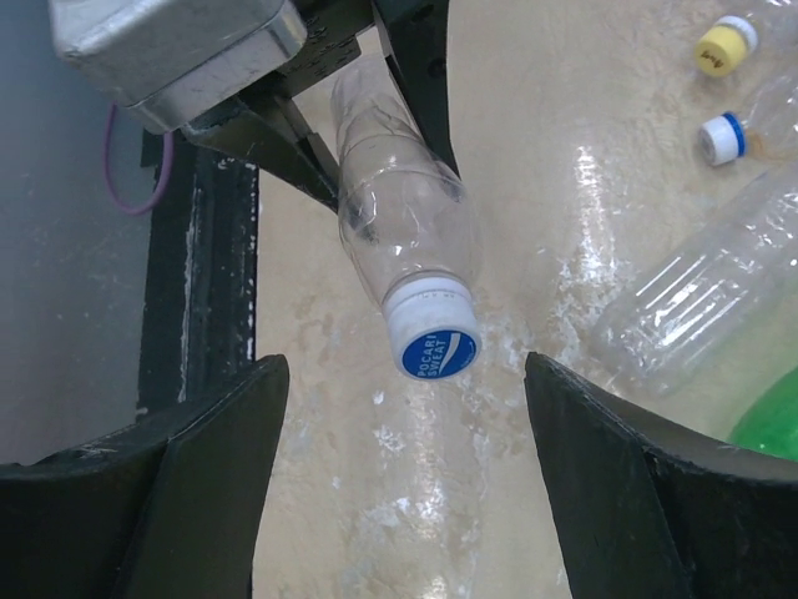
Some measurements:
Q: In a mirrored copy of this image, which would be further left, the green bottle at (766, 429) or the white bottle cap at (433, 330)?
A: The green bottle.
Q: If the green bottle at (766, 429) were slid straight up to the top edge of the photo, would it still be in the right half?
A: Yes.
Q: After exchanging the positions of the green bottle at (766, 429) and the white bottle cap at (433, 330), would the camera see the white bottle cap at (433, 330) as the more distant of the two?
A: Yes.
